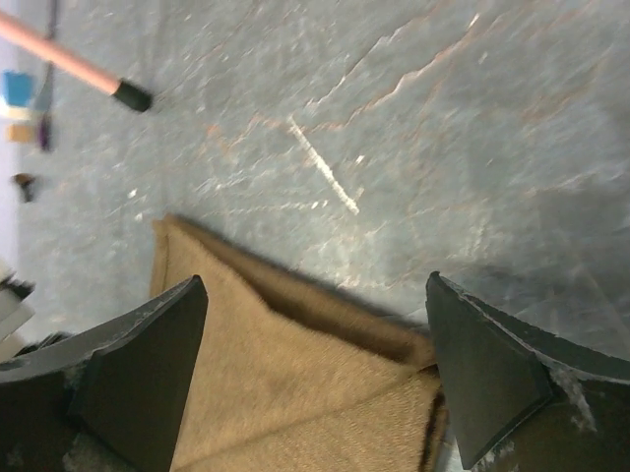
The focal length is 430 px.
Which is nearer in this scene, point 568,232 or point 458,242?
point 568,232

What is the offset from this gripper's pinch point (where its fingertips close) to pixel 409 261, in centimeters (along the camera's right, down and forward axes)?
(3.9, -0.7, 2.6)

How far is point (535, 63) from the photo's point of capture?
139mm

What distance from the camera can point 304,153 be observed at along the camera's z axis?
8.57 inches

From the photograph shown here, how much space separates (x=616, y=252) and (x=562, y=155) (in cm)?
3.4

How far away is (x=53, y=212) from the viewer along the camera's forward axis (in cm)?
56.1

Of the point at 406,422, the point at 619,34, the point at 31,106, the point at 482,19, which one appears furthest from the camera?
the point at 31,106

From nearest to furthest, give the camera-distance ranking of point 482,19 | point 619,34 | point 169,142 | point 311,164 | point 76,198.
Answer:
point 619,34 < point 482,19 < point 311,164 < point 169,142 < point 76,198

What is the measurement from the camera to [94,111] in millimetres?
441

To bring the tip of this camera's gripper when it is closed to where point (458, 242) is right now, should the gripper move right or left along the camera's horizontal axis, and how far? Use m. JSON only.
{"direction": "right", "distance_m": 0.054}

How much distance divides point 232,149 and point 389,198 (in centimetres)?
12.2

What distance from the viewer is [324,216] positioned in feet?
0.686

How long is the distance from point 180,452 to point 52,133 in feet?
1.499

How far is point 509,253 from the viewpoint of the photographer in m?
0.146

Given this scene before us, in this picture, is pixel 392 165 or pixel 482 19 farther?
pixel 392 165

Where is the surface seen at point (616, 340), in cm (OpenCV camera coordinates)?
(9.0, 3.1, 12.5)

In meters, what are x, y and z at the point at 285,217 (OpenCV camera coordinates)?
(-0.016, -0.010, 0.230)

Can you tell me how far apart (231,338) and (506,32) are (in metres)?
0.210

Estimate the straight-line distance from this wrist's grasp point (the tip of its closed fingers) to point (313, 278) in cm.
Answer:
6.7

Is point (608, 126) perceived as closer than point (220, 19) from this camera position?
Yes

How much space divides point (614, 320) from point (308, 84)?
0.539 feet

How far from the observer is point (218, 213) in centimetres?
27.8

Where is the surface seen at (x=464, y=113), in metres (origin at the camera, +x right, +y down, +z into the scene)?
(0.055, -0.045, 0.157)

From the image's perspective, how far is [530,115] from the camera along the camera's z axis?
14.0 centimetres

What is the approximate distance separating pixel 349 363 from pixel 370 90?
0.394 ft

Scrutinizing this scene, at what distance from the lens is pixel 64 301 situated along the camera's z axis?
1.763ft

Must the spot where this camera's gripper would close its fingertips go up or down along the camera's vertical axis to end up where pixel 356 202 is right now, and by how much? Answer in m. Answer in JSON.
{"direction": "up", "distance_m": 0.033}
